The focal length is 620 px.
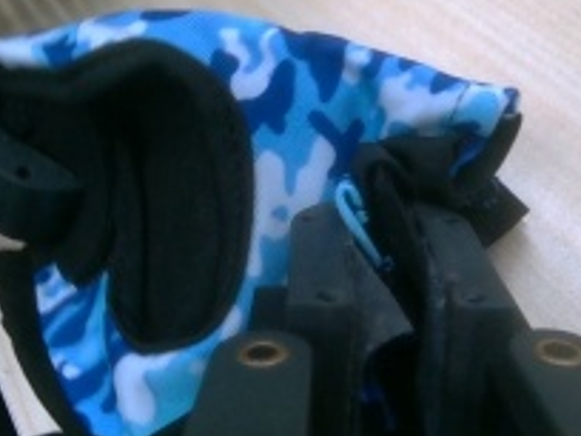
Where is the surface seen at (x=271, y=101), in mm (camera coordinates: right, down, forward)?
(-3, -18, 95)

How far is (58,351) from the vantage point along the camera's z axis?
10.4 centimetres

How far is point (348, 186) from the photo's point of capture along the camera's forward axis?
94 mm

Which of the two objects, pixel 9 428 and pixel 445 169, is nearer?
pixel 445 169

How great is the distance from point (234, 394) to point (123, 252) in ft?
0.151

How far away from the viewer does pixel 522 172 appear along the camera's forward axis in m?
0.126

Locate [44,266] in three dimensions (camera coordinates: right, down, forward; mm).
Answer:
(-46, 9, 117)

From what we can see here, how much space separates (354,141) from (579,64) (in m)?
0.069

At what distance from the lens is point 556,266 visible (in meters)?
0.116

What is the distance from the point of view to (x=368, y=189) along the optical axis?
91mm

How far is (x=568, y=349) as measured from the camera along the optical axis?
0.220ft

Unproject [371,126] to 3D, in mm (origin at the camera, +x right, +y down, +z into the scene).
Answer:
(12, -14, 93)

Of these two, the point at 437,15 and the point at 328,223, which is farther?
the point at 437,15

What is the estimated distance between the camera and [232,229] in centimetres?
9.4

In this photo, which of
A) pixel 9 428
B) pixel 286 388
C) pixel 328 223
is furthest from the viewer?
pixel 9 428

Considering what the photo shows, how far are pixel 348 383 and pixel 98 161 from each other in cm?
5.9

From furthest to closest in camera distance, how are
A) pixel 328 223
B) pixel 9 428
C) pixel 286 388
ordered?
pixel 9 428
pixel 328 223
pixel 286 388

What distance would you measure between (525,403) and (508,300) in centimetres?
1.4

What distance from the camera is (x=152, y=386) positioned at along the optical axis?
91mm

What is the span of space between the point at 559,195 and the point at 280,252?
0.205ft

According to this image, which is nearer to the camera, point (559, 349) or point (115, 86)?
point (559, 349)

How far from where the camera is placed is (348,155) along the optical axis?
0.095m

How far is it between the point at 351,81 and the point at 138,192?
38 millimetres
